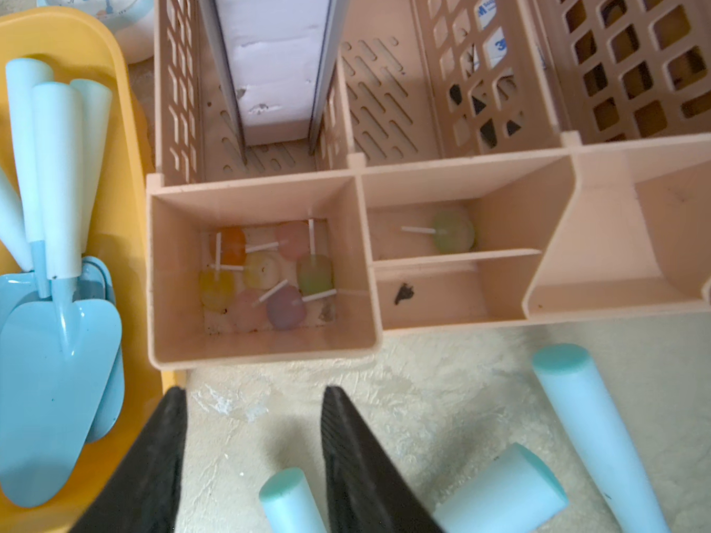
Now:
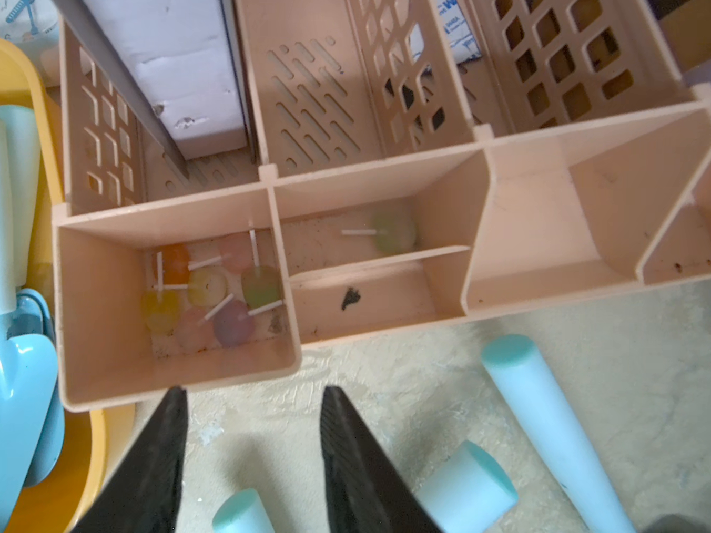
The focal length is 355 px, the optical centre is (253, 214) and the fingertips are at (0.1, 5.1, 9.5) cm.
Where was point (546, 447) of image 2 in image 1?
[592, 456]
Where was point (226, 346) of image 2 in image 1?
[278, 329]
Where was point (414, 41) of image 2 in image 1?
[494, 46]
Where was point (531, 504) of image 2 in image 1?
[570, 512]
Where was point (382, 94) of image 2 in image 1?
[446, 98]
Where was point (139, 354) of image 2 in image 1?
[195, 328]
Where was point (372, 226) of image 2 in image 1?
[431, 225]
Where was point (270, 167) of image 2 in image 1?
[358, 155]
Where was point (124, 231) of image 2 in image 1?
[200, 207]
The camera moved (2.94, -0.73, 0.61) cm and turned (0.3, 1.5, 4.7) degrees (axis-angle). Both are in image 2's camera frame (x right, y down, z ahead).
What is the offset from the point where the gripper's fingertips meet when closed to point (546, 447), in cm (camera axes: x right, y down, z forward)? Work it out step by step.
Match in image 1: (592, 456)
Lens distortion: small
With the camera's turn undone = (592, 456) rotated by (-0.3, -1.5, -4.7) degrees = (594, 425)
Disparity in x = 594 − 546 = 48 px
Pixels from centre = 594 − 253 = 341 px
Depth = (focal length × move right − pixels from centre × move ahead) / disparity = (355 × 2.94 − 341 × 0.61) / 48 = (1043.7 − 208.01) / 48 = 835.69 / 48 = 17.4 cm
Right of the camera ≈ 14.5 cm
Down from the camera ≈ 10.7 cm
From the fingertips = (right, down, depth) − fingertips = (14.5, 10.7, 17.4) − (0.1, 5.1, 9.5) = (14.4, 5.6, 7.9) cm
Between the fingers? no
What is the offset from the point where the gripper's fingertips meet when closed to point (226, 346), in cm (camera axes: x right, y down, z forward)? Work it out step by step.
Match in image 1: (278, 329)
Lens distortion: small
With the camera's turn undone = (278, 329) rotated by (-0.3, -1.5, -4.7) degrees = (278, 329)
Disparity in x = 278 − 226 = 52 px
Pixels from centre = 278 − 253 = 25 px
Depth = (focal length × move right − pixels from centre × move ahead) / disparity = (355 × 2.94 − 25 × 0.61) / 52 = (1043.7 − 15.25) / 52 = 1028.45 / 52 = 19.8 cm
Right of the camera ≈ -1.4 cm
Down from the camera ≈ 6.9 cm
From the fingertips = (right, down, depth) − fingertips = (-1.4, 6.9, 19.8) − (0.1, 5.1, 9.5) = (-1.5, 1.8, 10.3) cm
Between the fingers? no
